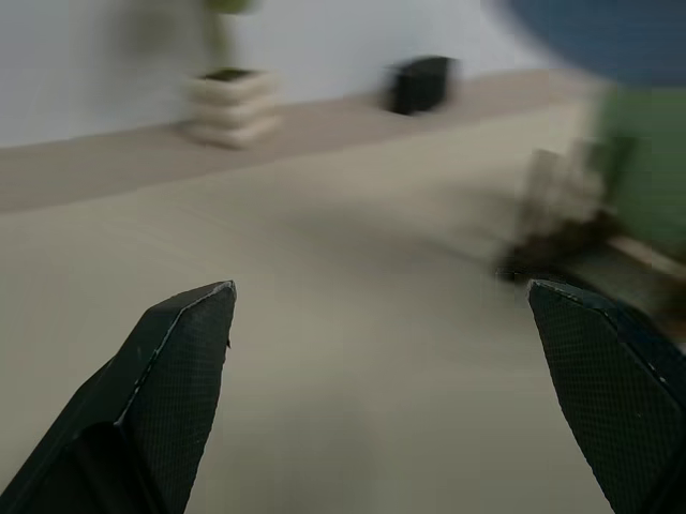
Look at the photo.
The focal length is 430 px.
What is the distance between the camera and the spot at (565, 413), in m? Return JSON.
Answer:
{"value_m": 0.089}
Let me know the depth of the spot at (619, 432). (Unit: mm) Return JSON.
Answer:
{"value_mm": 71}
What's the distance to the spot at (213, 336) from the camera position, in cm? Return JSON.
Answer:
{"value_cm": 8.9}
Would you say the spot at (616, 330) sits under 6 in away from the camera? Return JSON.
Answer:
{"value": true}
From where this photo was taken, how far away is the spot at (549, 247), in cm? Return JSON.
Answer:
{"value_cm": 31.0}
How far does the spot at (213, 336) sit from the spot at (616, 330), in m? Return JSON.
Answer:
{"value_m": 0.075}
